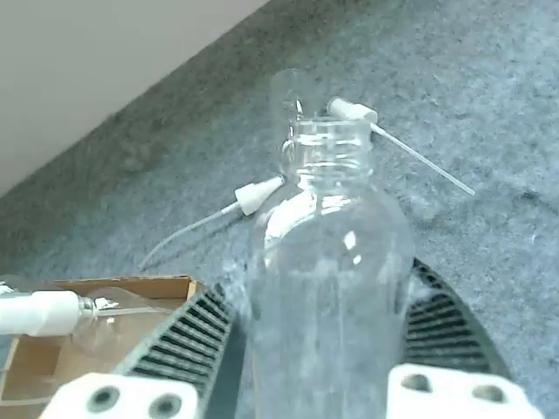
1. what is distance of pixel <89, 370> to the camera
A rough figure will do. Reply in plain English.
311mm, roughly.
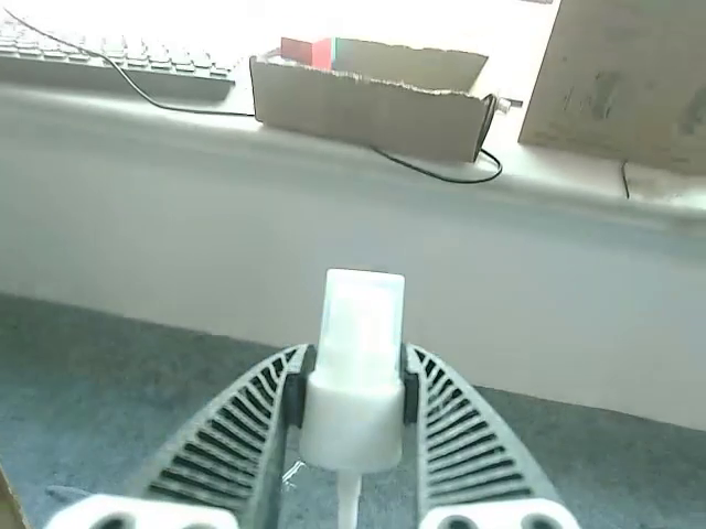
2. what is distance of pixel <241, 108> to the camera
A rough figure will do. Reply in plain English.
443mm, roughly.
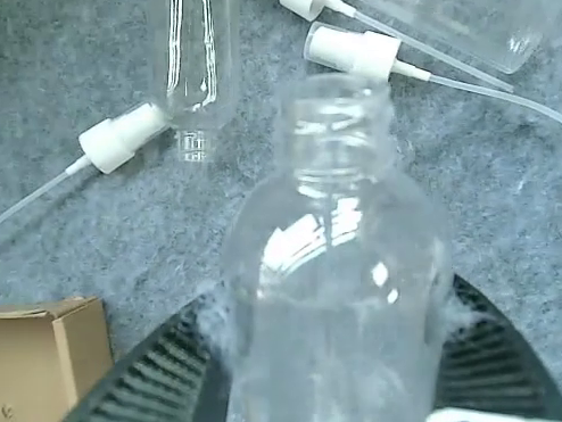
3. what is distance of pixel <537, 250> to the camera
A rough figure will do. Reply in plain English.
238mm, roughly.
